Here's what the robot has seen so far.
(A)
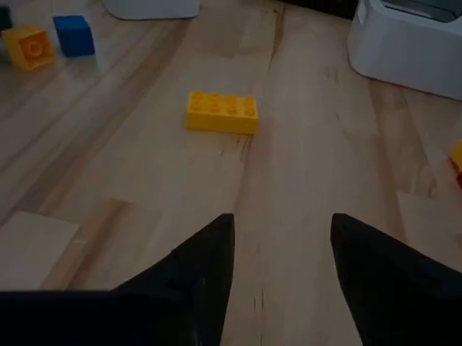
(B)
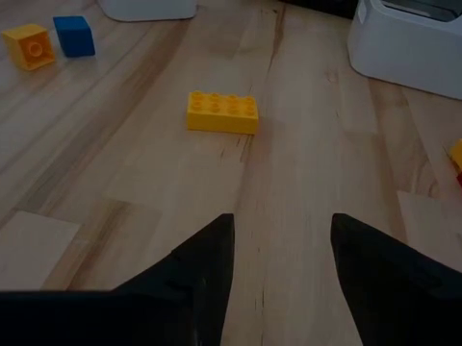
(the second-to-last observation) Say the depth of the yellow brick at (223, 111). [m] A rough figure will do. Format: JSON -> {"value_m": 0.28}
